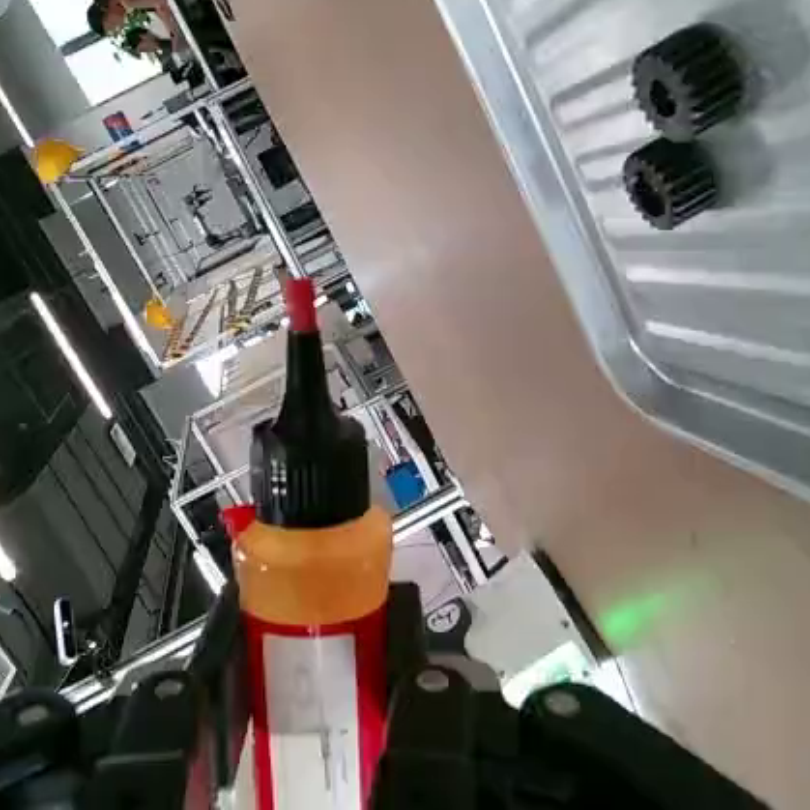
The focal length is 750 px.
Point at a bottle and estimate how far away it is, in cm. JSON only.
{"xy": [314, 544], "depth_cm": 12.5}
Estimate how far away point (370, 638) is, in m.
0.128
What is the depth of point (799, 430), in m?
0.190
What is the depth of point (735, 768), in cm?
45.4
